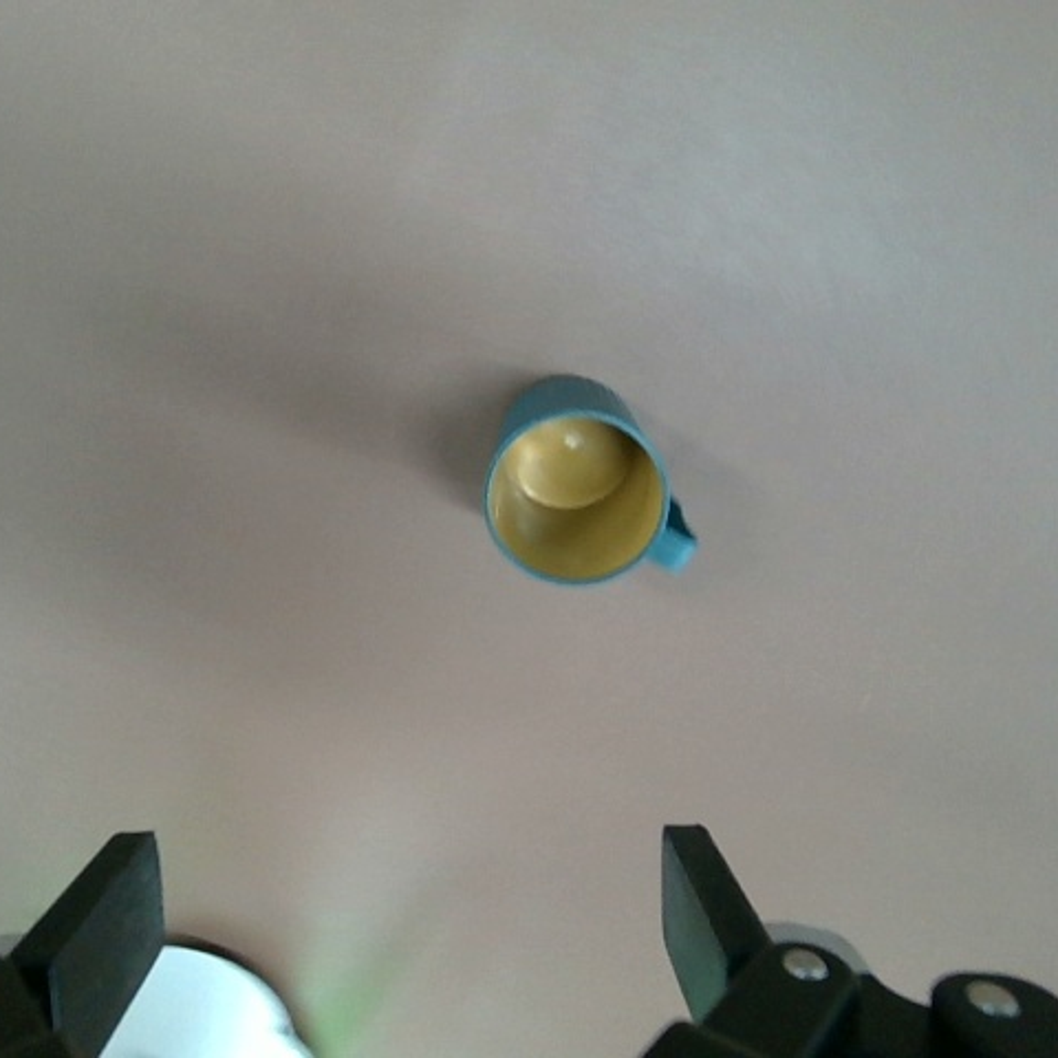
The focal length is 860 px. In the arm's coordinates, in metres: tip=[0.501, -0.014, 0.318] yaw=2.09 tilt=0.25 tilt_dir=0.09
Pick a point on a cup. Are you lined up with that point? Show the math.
Cup: pixel (578, 501)
Going straight down, the gripper lands at: (492, 490)
Offset right in the image ≈ 0.041 m
Offset up in the image ≈ -0.033 m
Image right, in the arm's axes = (cos(yaw), sin(yaw)) = (cos(2.09), sin(2.09)) = (-0.496, 0.868)
Image up, in the arm's axes = (-sin(yaw), cos(yaw)) = (-0.868, -0.496)
Move = offset right · image right + offset up · image up = 0.041 · (-0.496, 0.868) + (-0.033) · (-0.868, -0.496) = (0.008, 0.052) m
Goal = tip + move = (0.501, -0.014) + (0.008, 0.052) = (0.509, 0.038) m
Distance to move = √(0.008² + 0.052²) = 0.053 m
Lined up (within 0.02 m)? 0.053 ≥ 0.02, so no
